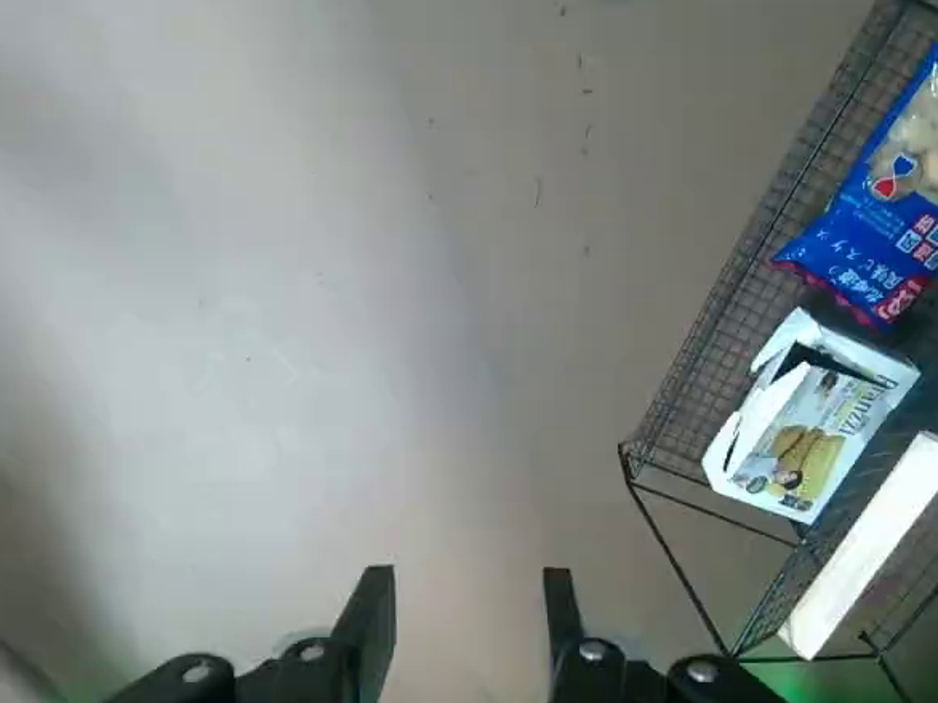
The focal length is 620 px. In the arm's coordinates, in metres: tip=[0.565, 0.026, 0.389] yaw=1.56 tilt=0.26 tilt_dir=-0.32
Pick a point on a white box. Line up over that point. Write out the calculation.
White box: pixel (810, 420)
Where the gripper would land: (533, 279)
Gap right in the picture ≈ 0.216 m
Gap up in the picture ≈ -0.094 m
Picture right, in the arm's axes = (cos(yaw), sin(yaw)) = (cos(1.56), sin(1.56)) = (0.011, 1.000)
Picture up, in the arm's axes = (-sin(yaw), cos(yaw)) = (-1.000, 0.011)
Move = gap right × picture right + gap up × picture up = 0.216 × (0.011, 1.000) + (-0.094) × (-1.000, 0.011) = (0.096, 0.215) m
New position = tip + move = (0.565, 0.026) + (0.096, 0.215) = (0.661, 0.241) m
Length of the move = √(0.096² + 0.215²) = 0.235 m
Lined up before the move (within 0.02 m)? 0.235 ≥ 0.02, so no
